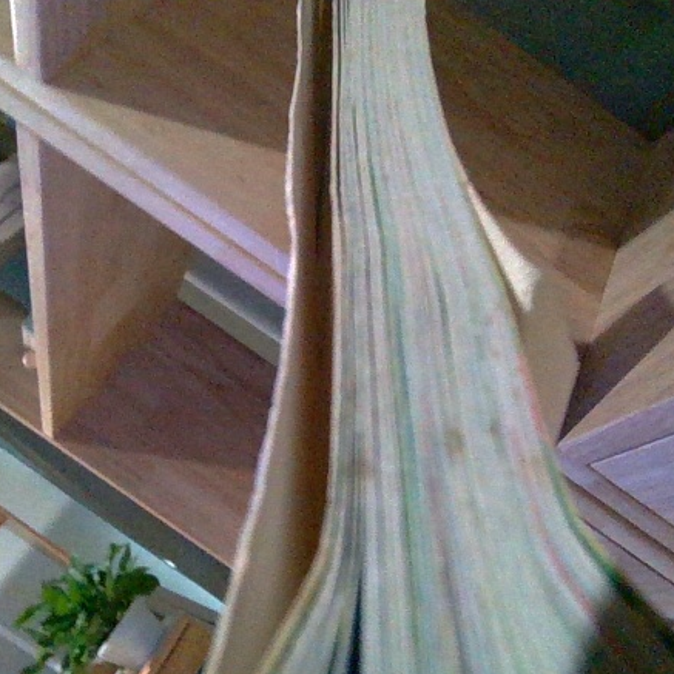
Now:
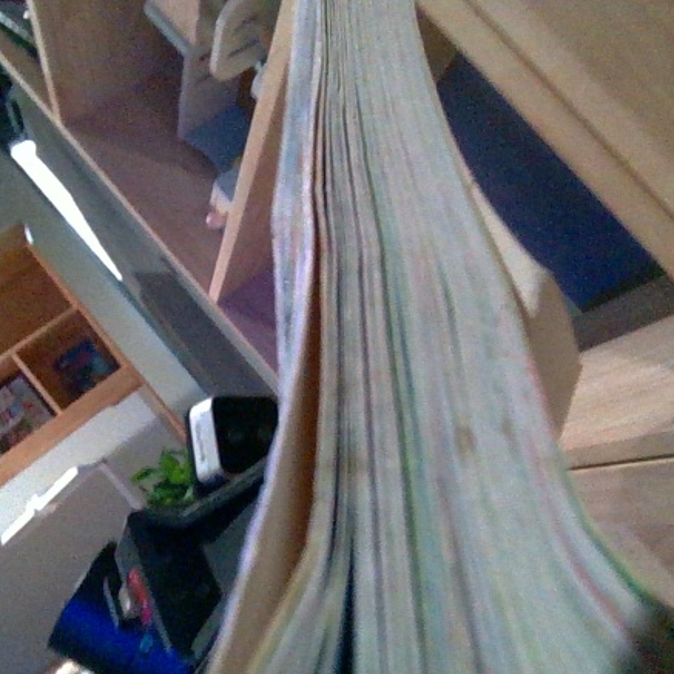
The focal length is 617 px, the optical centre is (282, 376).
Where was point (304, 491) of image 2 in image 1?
on the gripper
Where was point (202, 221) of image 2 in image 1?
[19, 361]
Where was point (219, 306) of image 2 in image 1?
[56, 440]
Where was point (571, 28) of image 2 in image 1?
[255, 209]
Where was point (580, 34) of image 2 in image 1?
[264, 213]
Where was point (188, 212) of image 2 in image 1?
[3, 354]
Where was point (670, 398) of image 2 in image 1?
hidden
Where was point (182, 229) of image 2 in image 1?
out of view
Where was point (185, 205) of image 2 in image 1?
out of view
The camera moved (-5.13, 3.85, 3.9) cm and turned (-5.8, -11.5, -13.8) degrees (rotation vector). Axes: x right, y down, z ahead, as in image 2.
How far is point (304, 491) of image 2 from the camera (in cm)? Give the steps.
In image 1: it moves with the camera, so can't triangulate
Estimated depth ~ 6.7 cm
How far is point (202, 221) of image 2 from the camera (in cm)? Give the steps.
In image 1: (19, 361)
Lens distortion: small
Corrected for the turn = (19, 361) rotated by (5.8, 11.5, 13.8) degrees = (170, 256)
Parallax in y = 256 - 221 = 35 px
Pixels from centre = 256 - 376 = -120 px
Depth = (focal length * move down - pixels from centre * move ahead) / parallax = (617 * 3.85 - (-120) * 3.9) / 35 = (2375.45 - (-468)) / 35 = 2843.45 / 35 = 81.2 cm
